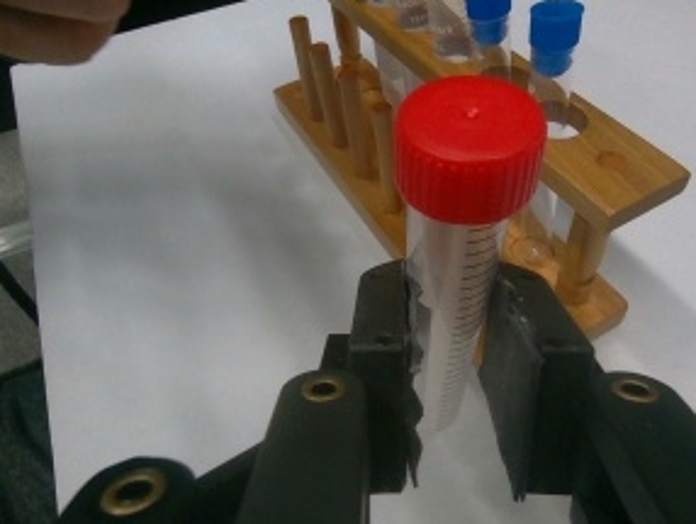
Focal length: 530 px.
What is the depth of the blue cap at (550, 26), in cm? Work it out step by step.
True size ≈ 1.5 cm
Endpoints: (531, 26), (580, 26)
Size in pixels = 580 - 531 = 49 px
Depth = focal length · true size / size in pixels = 530 · 1.5 / 49 = 16.2 cm
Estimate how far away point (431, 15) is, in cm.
20.8
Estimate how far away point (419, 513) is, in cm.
18.9
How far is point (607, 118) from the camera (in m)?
0.185
